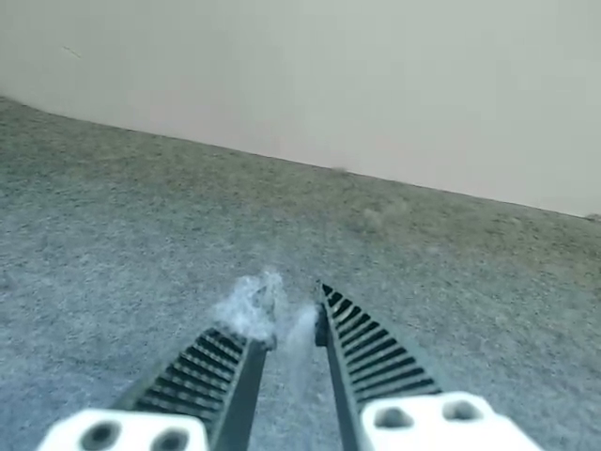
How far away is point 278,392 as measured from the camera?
231mm

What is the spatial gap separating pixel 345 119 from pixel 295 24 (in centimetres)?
9.8

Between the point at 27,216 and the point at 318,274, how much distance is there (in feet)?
0.74

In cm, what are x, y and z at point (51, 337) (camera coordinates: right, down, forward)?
(-14.1, 6.4, 24.1)

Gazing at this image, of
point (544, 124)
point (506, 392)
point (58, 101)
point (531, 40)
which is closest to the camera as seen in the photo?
point (506, 392)

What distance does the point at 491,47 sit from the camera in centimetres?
36.7

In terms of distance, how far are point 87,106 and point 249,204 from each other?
238mm

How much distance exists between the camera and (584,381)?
10.32 inches

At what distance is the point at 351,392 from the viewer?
0.09m

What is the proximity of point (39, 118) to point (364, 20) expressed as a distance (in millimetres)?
354

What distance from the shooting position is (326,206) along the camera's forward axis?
391mm

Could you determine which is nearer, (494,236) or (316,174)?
(494,236)

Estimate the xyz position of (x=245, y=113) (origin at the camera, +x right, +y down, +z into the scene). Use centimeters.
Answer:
(-5.6, -11.6, 44.0)

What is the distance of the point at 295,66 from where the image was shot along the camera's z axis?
0.41 meters

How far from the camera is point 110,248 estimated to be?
0.31 meters

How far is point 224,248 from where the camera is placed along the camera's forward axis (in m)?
0.33

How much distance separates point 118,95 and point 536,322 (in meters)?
0.44

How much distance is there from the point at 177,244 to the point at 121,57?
0.765 feet

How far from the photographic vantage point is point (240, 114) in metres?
0.44

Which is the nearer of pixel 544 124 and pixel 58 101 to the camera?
pixel 544 124

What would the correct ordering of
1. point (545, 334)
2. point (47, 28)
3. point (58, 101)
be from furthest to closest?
point (58, 101)
point (47, 28)
point (545, 334)

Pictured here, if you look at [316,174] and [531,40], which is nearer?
[531,40]

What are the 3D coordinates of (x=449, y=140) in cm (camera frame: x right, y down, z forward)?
(14.6, -8.3, 41.7)
